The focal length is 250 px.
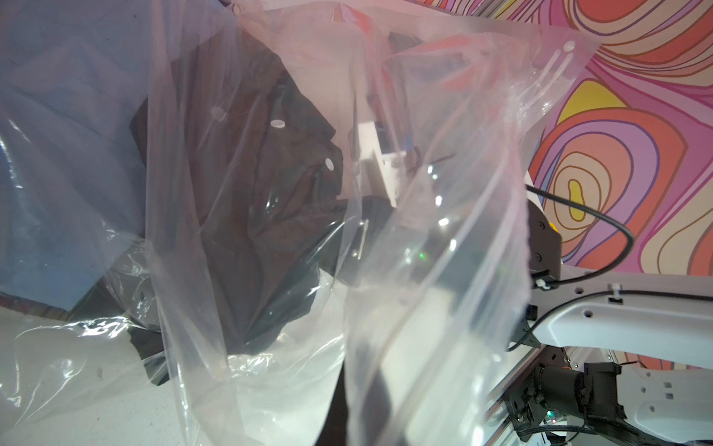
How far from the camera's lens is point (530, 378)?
42.7 centimetres

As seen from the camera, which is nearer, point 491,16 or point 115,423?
point 115,423

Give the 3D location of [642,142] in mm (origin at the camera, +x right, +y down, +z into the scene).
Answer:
(583, -147, 505)

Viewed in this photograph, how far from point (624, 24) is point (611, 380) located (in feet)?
2.060

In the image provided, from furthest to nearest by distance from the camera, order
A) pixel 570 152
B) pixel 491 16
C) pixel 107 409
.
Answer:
pixel 491 16 → pixel 570 152 → pixel 107 409

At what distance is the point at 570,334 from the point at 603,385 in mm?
220

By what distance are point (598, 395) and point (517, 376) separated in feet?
0.358

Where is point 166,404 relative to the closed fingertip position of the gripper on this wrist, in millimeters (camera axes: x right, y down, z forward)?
(-165, 100, 121)

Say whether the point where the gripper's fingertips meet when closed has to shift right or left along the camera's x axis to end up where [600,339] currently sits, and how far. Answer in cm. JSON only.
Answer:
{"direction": "right", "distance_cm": 20.8}

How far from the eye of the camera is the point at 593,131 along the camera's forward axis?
56.5 cm

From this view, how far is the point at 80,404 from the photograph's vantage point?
192mm

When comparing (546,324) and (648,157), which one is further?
(648,157)

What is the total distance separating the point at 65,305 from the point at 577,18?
925 millimetres

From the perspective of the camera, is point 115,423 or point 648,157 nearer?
point 115,423

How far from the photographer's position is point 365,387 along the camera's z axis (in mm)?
73

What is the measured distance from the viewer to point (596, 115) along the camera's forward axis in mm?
558

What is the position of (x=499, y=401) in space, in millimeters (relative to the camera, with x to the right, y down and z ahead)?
(232, 274, 402)

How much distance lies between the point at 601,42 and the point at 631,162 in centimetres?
25.0

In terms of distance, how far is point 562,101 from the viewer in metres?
0.605

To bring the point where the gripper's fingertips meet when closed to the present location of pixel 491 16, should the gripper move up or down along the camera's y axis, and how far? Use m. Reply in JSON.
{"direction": "up", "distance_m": 0.588}

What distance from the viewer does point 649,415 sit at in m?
0.284

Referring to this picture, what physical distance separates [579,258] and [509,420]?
44.2 cm

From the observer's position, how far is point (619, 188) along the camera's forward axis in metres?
0.544

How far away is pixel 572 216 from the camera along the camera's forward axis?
62.4cm

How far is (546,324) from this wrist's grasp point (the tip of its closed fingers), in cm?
22.0

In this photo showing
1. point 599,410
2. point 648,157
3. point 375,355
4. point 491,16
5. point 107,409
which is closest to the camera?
point 375,355

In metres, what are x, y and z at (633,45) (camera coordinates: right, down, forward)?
(0.555, -0.327, 0.496)
